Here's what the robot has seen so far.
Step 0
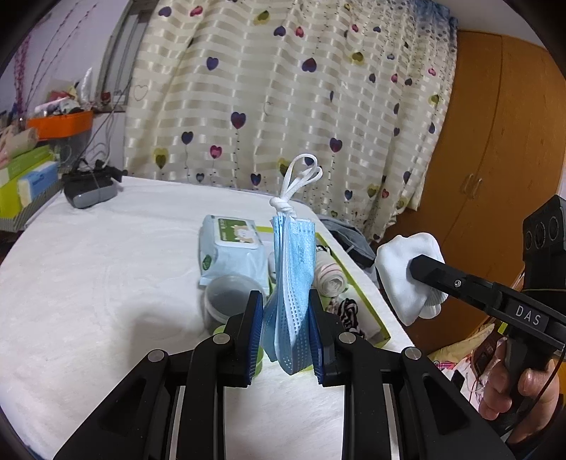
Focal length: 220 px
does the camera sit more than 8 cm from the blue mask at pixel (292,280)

Yes

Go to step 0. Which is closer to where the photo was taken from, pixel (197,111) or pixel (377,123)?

pixel (197,111)

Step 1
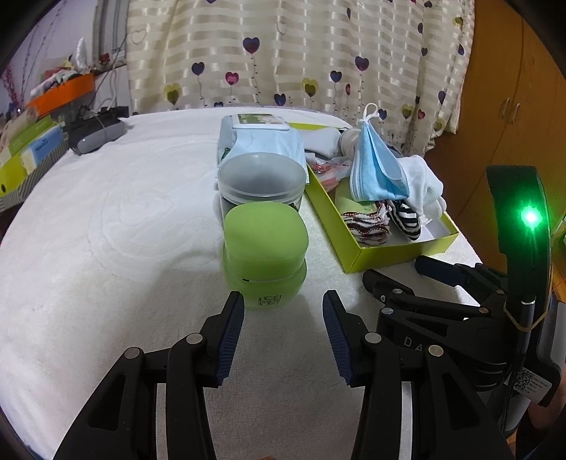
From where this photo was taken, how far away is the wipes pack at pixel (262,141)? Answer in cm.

20.6

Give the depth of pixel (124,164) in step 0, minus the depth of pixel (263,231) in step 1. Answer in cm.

40.7

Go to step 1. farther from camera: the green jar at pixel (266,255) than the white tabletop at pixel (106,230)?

No

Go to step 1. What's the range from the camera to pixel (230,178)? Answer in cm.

15.7

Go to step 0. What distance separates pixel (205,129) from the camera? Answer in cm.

65.2

